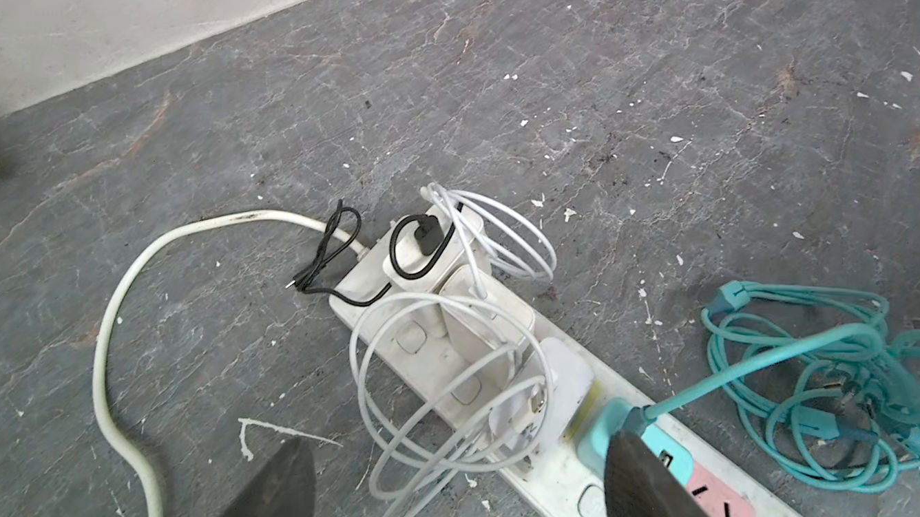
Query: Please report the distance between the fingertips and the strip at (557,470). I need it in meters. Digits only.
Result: 0.168
